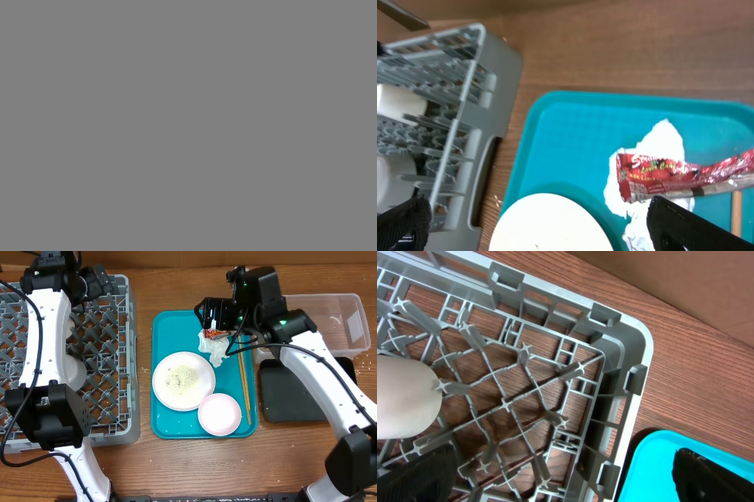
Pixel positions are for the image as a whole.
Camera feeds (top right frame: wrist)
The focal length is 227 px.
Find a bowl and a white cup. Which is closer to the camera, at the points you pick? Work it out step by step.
Bowl: at (383, 183), depth: about 38.2 cm
White cup: at (397, 101), depth: about 42.6 cm
Depths: 38.2 < 42.6
Closer to the camera: bowl
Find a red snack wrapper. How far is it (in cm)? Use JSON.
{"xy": [687, 174], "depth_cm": 23.2}
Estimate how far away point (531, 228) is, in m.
0.319
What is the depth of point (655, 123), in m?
0.285
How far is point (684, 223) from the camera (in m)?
0.071
